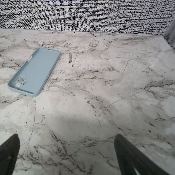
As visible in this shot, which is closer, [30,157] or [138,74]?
[30,157]

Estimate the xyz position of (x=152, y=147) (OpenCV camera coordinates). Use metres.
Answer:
(0.093, 0.082, 0.170)

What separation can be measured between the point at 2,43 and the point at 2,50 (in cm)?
4.9

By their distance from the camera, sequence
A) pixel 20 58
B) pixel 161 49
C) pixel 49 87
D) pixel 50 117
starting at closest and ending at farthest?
1. pixel 50 117
2. pixel 49 87
3. pixel 20 58
4. pixel 161 49

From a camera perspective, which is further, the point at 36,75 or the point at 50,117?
the point at 36,75

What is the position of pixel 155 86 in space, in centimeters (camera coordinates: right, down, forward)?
(13.9, -0.3, 24.3)

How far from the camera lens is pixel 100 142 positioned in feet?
0.524

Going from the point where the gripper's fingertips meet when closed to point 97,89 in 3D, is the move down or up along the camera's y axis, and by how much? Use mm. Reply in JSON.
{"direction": "up", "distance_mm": 44}

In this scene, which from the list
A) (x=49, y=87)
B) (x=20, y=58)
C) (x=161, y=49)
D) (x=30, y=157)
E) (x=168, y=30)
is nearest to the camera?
(x=30, y=157)

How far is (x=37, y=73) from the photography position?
0.219 m

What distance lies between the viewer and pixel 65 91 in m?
0.204

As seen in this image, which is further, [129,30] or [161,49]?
[129,30]

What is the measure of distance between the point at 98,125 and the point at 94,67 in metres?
0.135

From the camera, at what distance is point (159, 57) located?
0.308m

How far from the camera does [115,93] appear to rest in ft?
0.714

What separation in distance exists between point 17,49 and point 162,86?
1.264 feet

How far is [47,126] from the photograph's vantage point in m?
0.158

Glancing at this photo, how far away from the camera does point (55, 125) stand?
0.530ft

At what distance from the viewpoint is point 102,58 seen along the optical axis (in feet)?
0.913

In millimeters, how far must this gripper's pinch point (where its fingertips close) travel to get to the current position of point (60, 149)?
67

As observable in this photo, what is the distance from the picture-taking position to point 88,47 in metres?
0.304

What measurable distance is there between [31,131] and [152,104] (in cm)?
22.4

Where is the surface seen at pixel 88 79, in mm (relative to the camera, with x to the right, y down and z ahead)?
(0, -18, 231)

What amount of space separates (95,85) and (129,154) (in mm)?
150

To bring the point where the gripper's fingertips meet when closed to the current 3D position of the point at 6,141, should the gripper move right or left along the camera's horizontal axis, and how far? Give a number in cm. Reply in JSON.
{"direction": "left", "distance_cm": 4.5}

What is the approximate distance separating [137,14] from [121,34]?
8.4 centimetres

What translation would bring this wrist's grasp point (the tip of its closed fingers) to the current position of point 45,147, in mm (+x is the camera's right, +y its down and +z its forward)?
(-42, 38, 47)
